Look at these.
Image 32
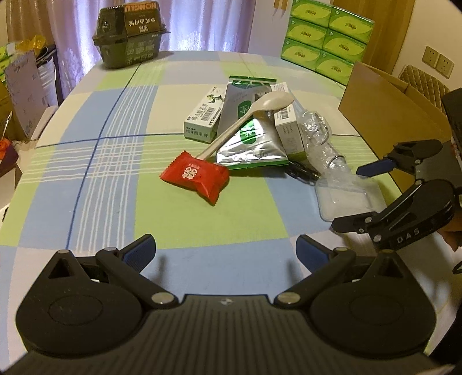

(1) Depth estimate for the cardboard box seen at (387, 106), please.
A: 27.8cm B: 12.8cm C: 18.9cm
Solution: A
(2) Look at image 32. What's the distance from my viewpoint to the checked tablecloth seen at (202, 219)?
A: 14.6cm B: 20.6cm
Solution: B
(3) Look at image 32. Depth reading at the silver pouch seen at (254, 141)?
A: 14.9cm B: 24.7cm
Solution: B
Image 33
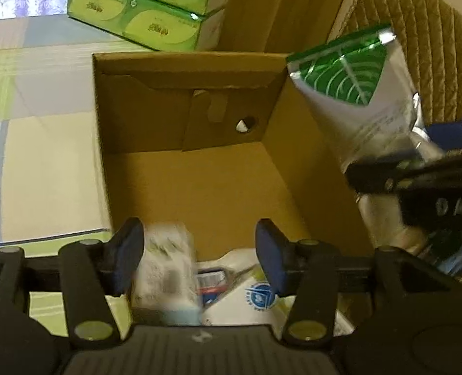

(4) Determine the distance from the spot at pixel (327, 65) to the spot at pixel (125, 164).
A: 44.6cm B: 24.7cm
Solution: B
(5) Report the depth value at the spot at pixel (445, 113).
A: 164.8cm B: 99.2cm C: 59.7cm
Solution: C
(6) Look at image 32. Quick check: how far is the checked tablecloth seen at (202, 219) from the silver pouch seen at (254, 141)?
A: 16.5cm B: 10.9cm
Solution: B
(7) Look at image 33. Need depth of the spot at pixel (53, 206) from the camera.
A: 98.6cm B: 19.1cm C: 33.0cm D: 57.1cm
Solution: C
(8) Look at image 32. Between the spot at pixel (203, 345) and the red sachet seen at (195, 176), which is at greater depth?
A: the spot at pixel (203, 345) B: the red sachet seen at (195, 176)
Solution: B
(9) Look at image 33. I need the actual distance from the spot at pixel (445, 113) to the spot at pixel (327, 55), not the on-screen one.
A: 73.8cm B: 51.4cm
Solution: B
